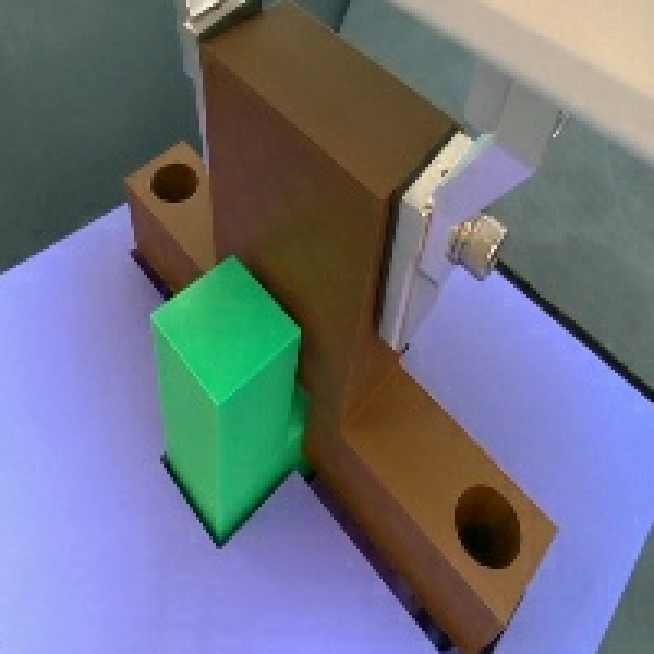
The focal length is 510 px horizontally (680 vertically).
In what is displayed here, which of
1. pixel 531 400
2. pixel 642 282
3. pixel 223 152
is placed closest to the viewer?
pixel 223 152

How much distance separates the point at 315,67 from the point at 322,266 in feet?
0.121

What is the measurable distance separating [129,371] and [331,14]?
11.51 inches

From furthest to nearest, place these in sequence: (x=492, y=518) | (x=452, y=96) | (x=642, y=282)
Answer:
1. (x=452, y=96)
2. (x=642, y=282)
3. (x=492, y=518)

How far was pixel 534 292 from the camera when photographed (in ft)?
1.089

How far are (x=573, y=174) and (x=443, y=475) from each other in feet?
0.738

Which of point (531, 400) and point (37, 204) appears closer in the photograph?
point (531, 400)

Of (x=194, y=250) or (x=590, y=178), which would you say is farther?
(x=590, y=178)

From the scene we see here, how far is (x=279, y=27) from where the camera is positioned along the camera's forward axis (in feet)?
0.435

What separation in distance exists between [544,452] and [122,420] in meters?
0.160

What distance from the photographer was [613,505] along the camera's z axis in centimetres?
19.6

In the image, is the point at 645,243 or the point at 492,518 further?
the point at 645,243

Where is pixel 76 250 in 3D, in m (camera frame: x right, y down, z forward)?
(-0.111, -0.026, 0.219)

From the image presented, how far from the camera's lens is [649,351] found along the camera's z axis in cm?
29.9

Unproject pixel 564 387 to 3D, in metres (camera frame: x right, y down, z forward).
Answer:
(0.099, 0.019, 0.222)

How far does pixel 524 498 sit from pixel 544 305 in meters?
0.196

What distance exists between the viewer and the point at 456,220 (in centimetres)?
10.9

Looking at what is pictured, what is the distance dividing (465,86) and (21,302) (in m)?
0.290

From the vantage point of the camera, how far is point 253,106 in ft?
0.397

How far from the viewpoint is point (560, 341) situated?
23.6 centimetres

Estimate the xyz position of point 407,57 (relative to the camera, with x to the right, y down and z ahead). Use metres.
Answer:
(0.057, -0.146, 0.373)

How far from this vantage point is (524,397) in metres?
0.216

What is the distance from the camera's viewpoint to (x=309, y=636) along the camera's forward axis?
0.153 metres
